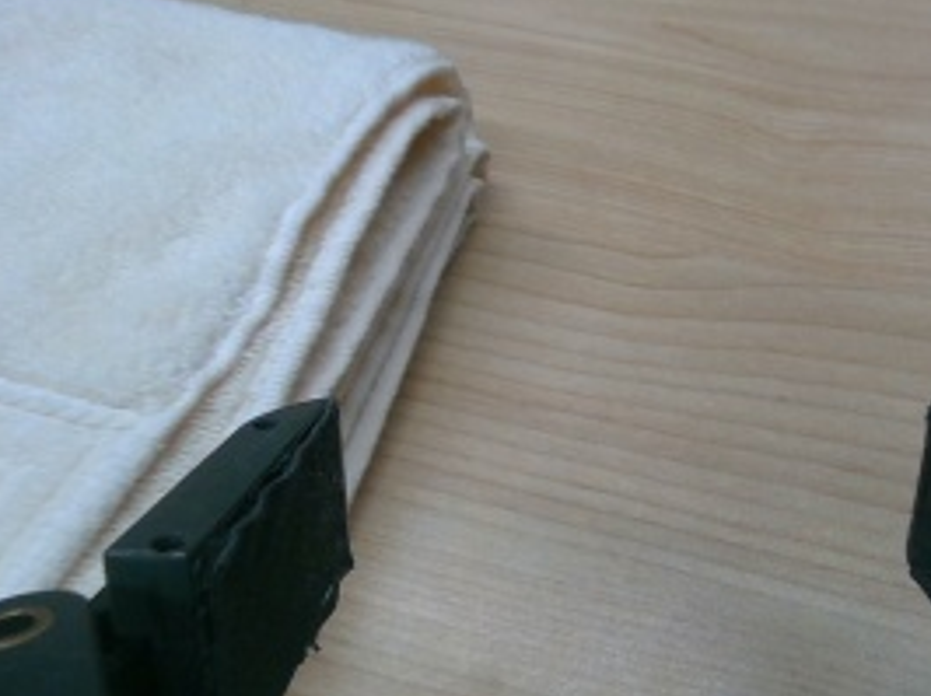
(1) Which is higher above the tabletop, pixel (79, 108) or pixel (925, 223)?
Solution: Pixel (79, 108) is higher.
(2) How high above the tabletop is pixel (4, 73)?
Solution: Its height is 0.049 metres.
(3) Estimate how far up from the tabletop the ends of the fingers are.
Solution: I'd estimate 0.039 metres.
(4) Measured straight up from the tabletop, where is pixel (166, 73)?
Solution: Its height is 0.047 metres.
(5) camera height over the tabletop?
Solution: It's 0.136 metres up.
